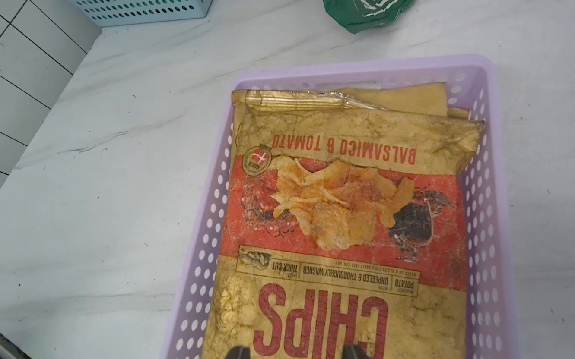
How far back from the lens is point [39, 126]?
a: 580 mm
b: 928 mm
Answer: a: 580 mm
From where this photo was taken, how far away is point [519, 108]?
a: 180 mm
b: 316 mm
c: 59 mm
d: 103 mm
Answer: b: 316 mm
Estimate the true distance between point [5, 114] and point [529, 140].
a: 1689 mm
b: 3595 mm
c: 7653 mm
d: 793 mm
Answer: d: 793 mm
What's the distance between point [39, 126] and point [519, 108]?
a: 1812 mm
b: 1189 mm
c: 512 mm
d: 780 mm
Answer: d: 780 mm
